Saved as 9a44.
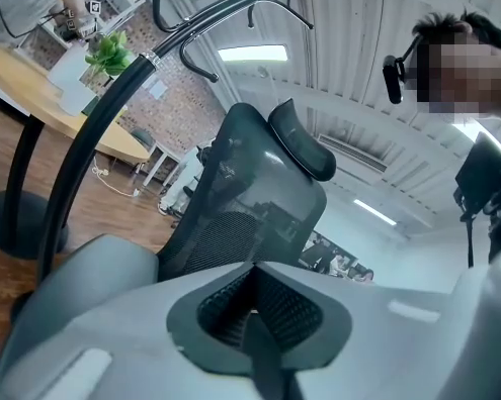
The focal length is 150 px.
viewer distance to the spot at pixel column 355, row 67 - 1.23 meters.
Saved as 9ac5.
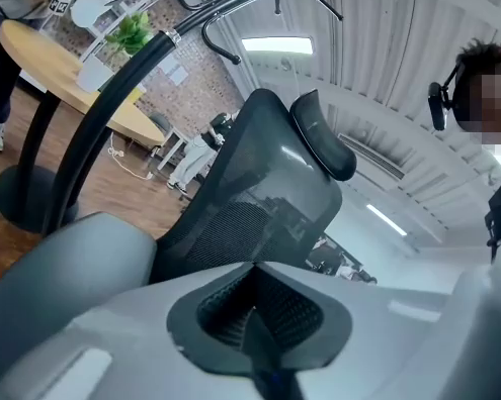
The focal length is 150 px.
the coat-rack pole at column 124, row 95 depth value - 0.20 meters.
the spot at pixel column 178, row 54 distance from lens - 1.79 meters.
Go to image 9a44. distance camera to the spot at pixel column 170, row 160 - 2.96 meters.
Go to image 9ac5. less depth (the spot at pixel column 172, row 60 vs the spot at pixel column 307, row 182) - The spot at pixel column 307, row 182.
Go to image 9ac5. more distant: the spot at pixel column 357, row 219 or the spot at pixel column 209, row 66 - The spot at pixel column 357, row 219.
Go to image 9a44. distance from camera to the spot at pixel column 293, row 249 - 0.51 meters.
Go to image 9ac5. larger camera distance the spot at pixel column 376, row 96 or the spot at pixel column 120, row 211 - The spot at pixel column 376, row 96.
